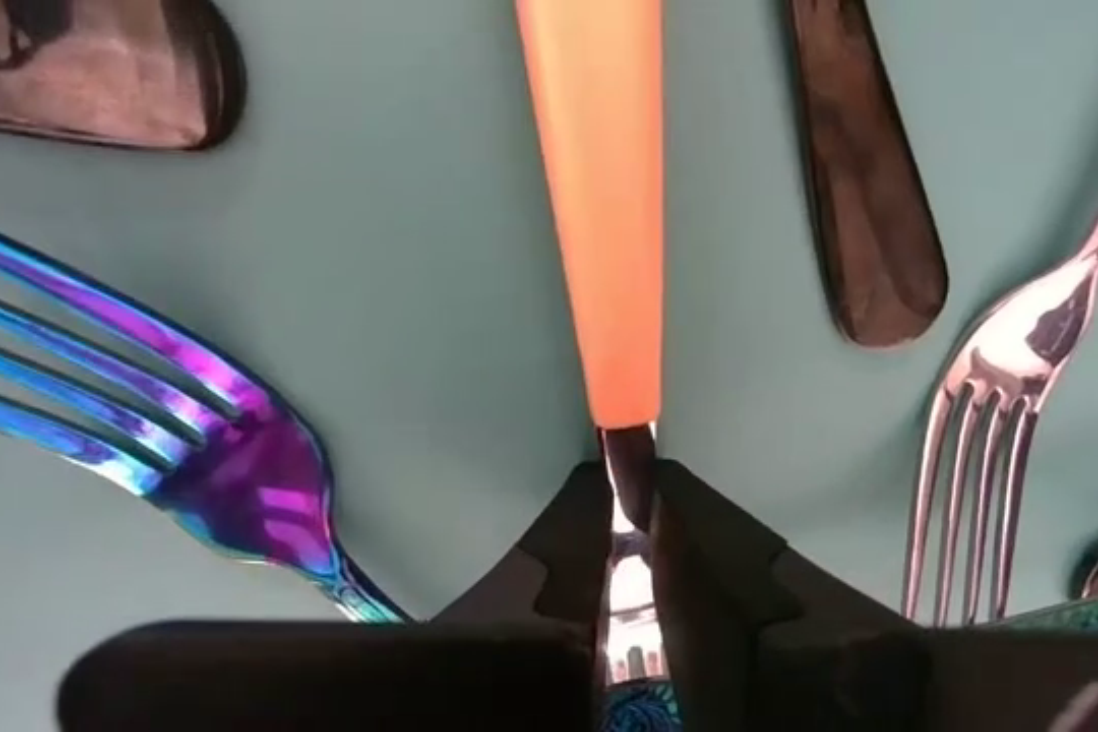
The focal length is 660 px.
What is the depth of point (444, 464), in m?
0.100
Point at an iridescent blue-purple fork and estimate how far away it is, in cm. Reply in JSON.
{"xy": [153, 415], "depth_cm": 8.8}
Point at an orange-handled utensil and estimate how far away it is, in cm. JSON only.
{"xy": [590, 224], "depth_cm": 7.4}
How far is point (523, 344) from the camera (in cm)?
9.5
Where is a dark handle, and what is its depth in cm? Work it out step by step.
Pixel: (863, 184)
Edge pixels: (805, 180), (912, 156)
Size in pixels = sqrt((912 - 805)^2 + (180 - 156)^2) = 110 px
Actual size: about 1.6 cm
Depth = focal length * actual size / size in pixels = 660 * 1.6 / 110 = 9.6 cm
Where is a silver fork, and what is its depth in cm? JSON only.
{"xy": [993, 440], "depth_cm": 11.3}
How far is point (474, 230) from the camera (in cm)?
8.8
